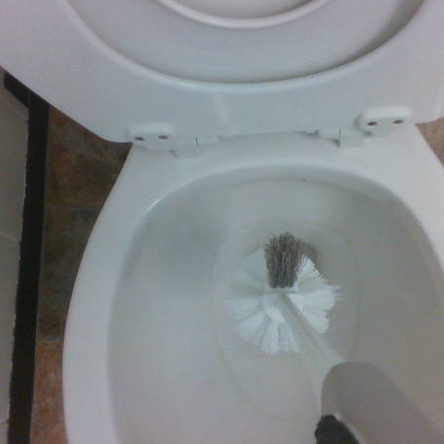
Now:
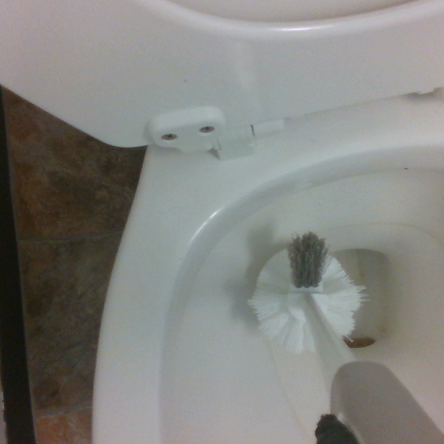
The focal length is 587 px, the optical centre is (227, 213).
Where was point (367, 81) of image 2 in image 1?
[263, 121]
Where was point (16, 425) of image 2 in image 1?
[22, 343]
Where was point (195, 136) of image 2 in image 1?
[156, 140]
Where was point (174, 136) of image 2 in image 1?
[142, 139]
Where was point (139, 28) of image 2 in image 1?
[121, 76]
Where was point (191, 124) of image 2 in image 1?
[153, 133]
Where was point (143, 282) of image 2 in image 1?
[115, 229]
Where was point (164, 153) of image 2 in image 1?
[140, 148]
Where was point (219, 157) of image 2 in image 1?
[176, 156]
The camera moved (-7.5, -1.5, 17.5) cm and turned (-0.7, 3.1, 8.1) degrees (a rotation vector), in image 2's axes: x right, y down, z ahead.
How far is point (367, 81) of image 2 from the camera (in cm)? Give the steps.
In image 1: (263, 121)
Lens distortion: small
Without the rotation = (263, 121) rotated by (0.7, -3.1, -8.1) degrees = (218, 112)
Shift in x = 218 - 367 = -149 px
Pixels from centre = 218 - 227 = -9 px
Depth = (focal length · move right - pixels from centre · move ahead) / shift = (587 · (-7.5) - (-9) · 17.5) / (-149) = (-4402.5 - (-157.5)) / (-149) = -4245 / (-149) = 28.5 cm
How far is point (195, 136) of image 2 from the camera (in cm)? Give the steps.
In image 1: (156, 140)
Lens distortion: small
Without the rotation = (156, 140) rotated by (0.7, -3.1, -8.1) degrees = (113, 145)
Shift in x = 113 - 195 = -82 px
Pixels from centre = 113 - 227 = -114 px
Depth = (focal length · move right - pixels from centre · move ahead) / shift = (587 · (-7.5) - (-114) · 17.5) / (-82) = (-4402.5 - (-1995)) / (-82) = -2407.5 / (-82) = 29.4 cm
